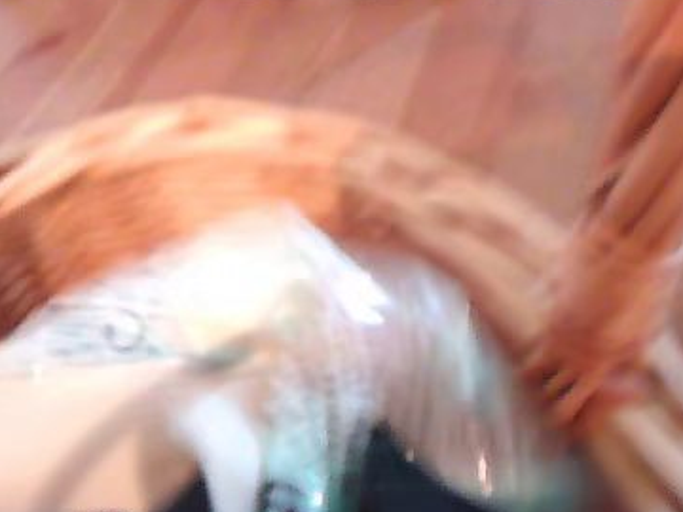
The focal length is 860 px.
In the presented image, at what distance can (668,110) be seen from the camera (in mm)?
102

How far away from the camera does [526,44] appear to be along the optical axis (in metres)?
0.41

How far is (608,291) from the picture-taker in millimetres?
126

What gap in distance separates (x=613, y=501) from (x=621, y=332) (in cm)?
2.6

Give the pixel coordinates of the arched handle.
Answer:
[659,78]

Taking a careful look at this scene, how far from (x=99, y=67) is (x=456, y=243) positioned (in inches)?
13.33

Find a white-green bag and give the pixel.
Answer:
[289,344]

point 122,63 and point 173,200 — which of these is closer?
point 173,200

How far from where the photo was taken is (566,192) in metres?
0.34

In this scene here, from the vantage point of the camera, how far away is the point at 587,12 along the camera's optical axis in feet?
1.38

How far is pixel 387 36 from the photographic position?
435 millimetres

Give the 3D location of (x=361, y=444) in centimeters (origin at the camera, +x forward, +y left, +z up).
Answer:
(11.1, -0.3, -2.4)

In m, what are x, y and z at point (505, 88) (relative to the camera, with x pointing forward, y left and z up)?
(0.389, -0.073, 0.075)

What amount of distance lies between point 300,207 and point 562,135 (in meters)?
0.19

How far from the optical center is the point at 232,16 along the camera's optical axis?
1.555 ft

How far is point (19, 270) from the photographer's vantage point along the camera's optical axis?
0.22 m

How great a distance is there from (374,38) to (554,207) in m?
0.15

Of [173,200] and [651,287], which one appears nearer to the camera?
[651,287]

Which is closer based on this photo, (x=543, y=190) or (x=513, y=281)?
(x=513, y=281)
